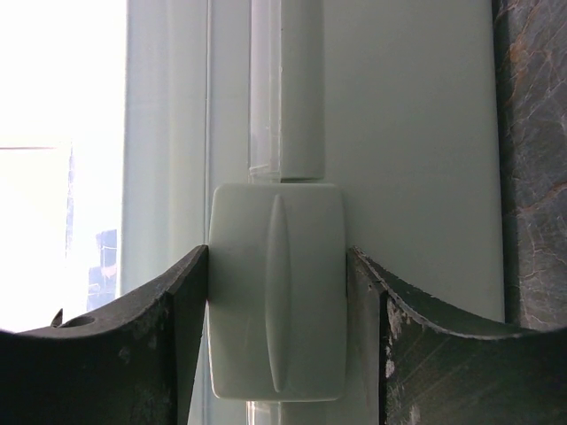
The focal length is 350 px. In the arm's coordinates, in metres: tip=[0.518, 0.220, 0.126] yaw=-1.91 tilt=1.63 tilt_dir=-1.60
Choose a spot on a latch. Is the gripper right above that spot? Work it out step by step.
Latch: at (275, 305)
Going straight down, the gripper lands at: (528, 267)
Offset right in the picture ≈ -0.022 m
Offset up in the picture ≈ -0.004 m
Picture right, in the arm's axes = (cos(yaw), sin(yaw)) = (cos(-1.91), sin(-1.91)) = (-0.333, -0.943)
Picture up, in the arm's axes = (-sin(yaw), cos(yaw)) = (0.943, -0.333)
Move = offset right × picture right + offset up × picture up = -0.022 × (-0.333, -0.943) + (-0.004) × (0.943, -0.333) = (0.004, 0.022) m
Target = tip + move = (0.518, 0.220) + (0.004, 0.022) = (0.522, 0.242) m
Length of the move = √(0.004² + 0.022²) = 0.022 m
Lined up (within 0.02 m)? 0.022 ≥ 0.02, so no
